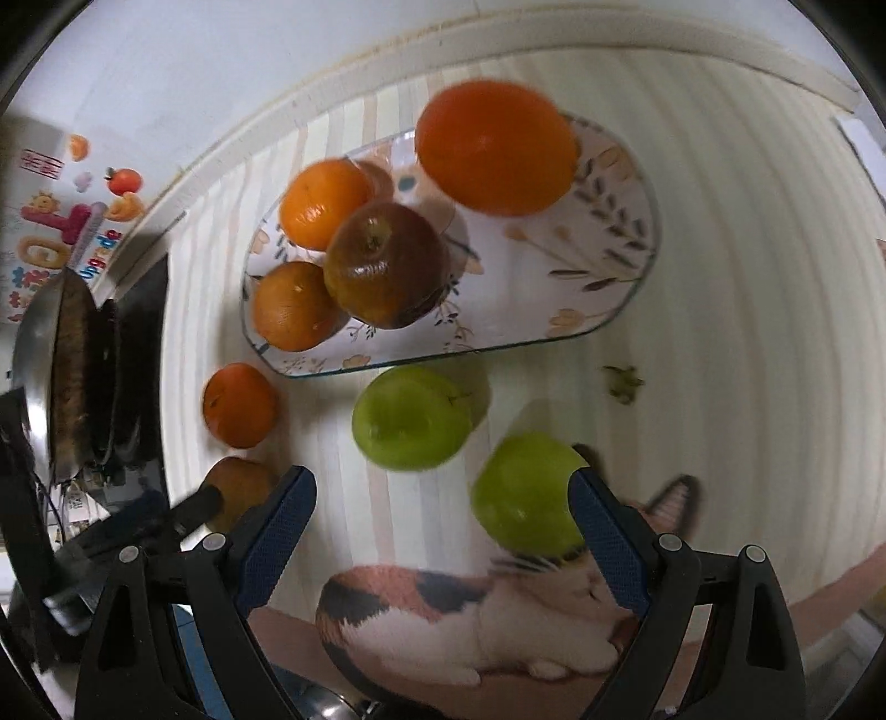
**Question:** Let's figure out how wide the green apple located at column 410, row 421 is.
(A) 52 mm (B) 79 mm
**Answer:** (A)

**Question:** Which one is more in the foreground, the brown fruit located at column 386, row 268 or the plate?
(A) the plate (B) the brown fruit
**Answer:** (B)

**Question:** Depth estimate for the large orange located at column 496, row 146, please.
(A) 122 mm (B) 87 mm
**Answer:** (A)

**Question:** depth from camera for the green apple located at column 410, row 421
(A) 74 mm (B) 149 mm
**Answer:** (B)

